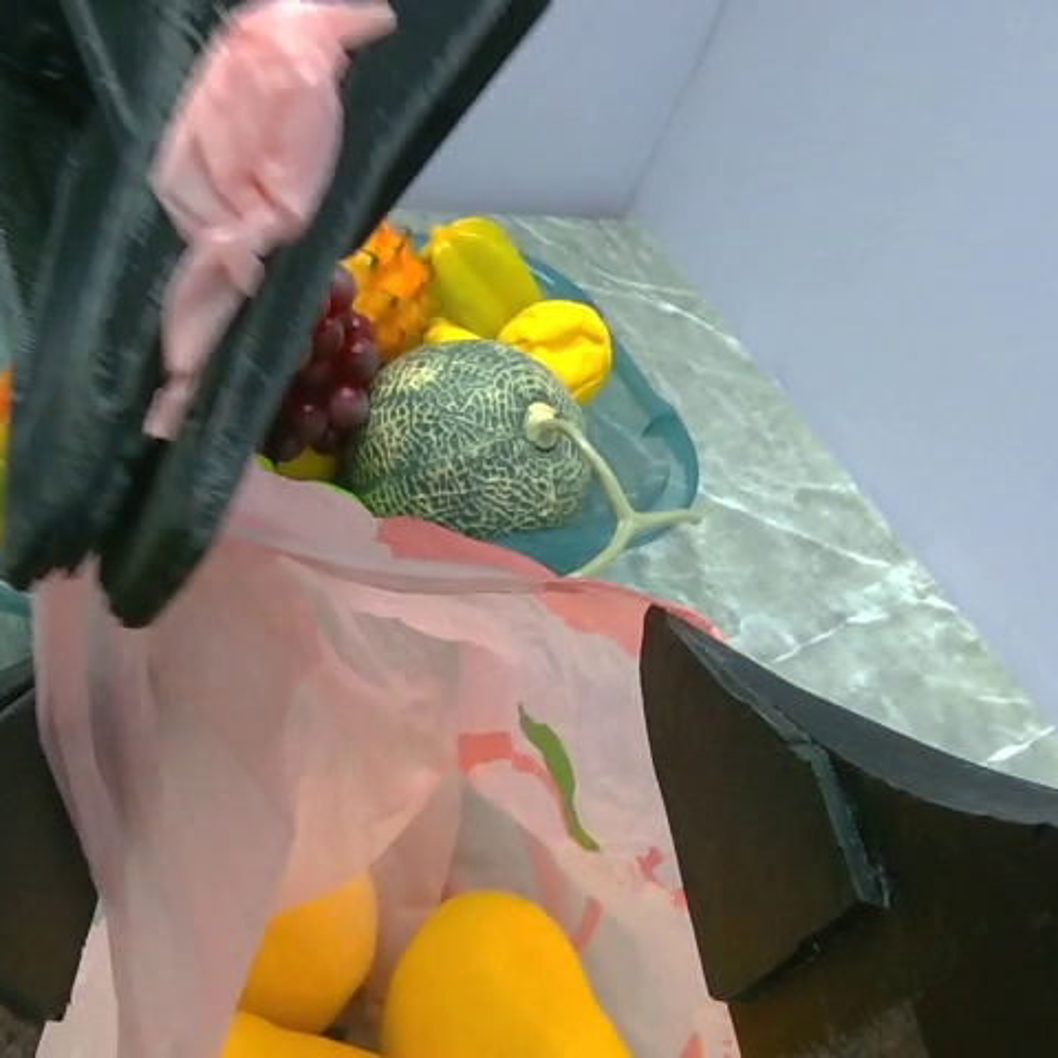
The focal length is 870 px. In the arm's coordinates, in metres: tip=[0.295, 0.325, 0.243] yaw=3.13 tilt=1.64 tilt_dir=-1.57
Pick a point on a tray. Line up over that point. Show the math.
Tray: at (664, 459)
Going straight down, the gripper lands at: (290, 933)
Gap right in the picture ≈ 0.166 m
Gap up in the picture ≈ 0.247 m
Picture right, in the arm's axes = (cos(yaw), sin(yaw)) = (cos(3.13), sin(3.13)) = (-1.000, 0.012)
Picture up, in the arm's axes = (-sin(yaw), cos(yaw)) = (-0.012, -1.000)
Move = gap right * picture right + gap up * picture up = 0.166 * (-1.000, 0.012) + 0.247 * (-0.012, -1.000) = (-0.169, -0.245) m
Target = tip + move = (0.295, 0.325) + (-0.169, -0.245) = (0.126, 0.080) m
Distance to move = sqrt((-0.169)^2 + (-0.245)^2) = 0.298 m
Lined up before moving (within 0.02 m)? 0.298 >= 0.02, so no
